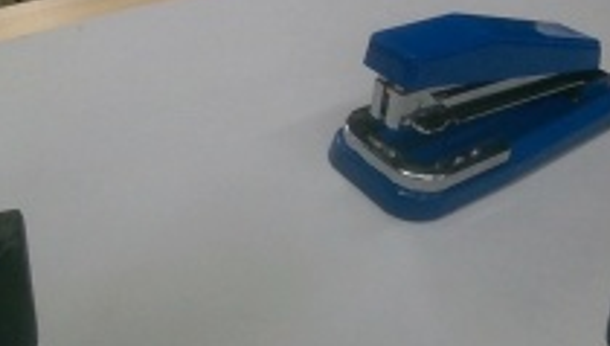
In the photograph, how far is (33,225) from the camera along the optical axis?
0.220 m

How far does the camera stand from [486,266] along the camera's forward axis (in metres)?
0.215

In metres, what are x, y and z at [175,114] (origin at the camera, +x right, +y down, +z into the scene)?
(-0.059, -0.026, 0.281)

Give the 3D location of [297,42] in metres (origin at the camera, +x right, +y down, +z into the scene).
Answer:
(-0.005, -0.070, 0.341)

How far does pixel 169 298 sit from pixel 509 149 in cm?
13.7

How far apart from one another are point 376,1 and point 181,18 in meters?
0.117

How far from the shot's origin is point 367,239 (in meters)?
0.222

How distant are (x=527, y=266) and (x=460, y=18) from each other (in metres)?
0.092

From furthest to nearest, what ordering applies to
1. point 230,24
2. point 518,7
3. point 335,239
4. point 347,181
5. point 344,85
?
point 518,7 > point 230,24 > point 344,85 > point 347,181 > point 335,239

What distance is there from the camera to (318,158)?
25.8 cm

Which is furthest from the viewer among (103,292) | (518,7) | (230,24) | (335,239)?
(518,7)

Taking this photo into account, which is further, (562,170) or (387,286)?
(562,170)

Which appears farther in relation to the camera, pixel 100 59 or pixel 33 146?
pixel 100 59

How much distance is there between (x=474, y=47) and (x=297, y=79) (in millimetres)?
106

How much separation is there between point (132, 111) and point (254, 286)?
4.68 inches

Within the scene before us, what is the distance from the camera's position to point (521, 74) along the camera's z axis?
24.6cm

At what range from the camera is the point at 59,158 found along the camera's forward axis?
25.1cm

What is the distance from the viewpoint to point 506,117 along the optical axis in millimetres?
258

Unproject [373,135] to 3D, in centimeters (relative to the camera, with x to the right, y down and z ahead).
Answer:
(2.5, -1.4, 24.3)

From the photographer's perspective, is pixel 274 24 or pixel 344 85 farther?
pixel 274 24

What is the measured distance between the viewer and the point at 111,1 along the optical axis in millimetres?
430

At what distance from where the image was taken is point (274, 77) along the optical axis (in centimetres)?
31.0

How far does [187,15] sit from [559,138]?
0.697 feet
